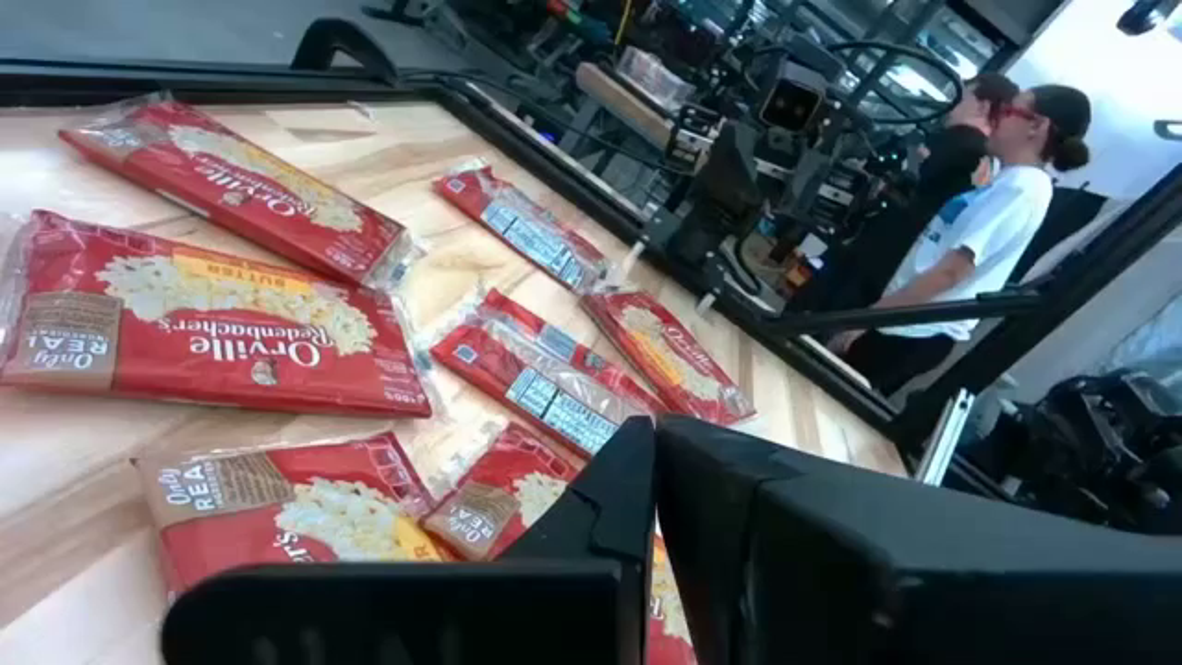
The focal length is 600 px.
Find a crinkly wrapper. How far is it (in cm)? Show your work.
Location: (477, 193)
Edges: (453, 172), (597, 279)
Apparent size = sqrt((597 - 453)^2 + (279 - 172)^2) = 179 px
Actual size: about 17.8 cm
Distance from the camera = focal length * actual size / apparent size = 600 * 17.8 / 179 = 59.7 cm
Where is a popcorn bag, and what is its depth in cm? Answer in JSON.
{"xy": [150, 137], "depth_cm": 36.3}
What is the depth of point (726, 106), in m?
0.629
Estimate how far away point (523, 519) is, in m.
0.309
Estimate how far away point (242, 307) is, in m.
0.298
